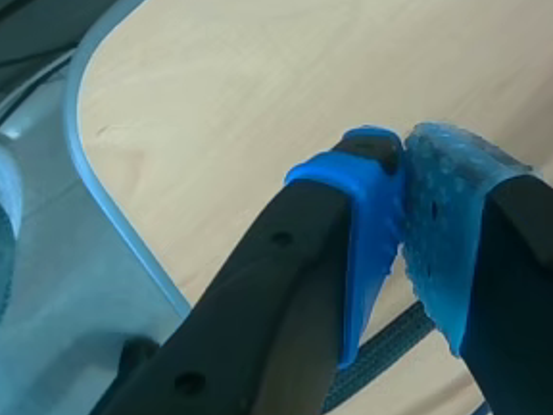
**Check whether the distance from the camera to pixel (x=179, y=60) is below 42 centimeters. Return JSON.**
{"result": true}

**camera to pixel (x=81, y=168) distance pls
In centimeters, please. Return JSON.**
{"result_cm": 32.2}

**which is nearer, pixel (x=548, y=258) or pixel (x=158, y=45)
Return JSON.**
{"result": "pixel (x=548, y=258)"}

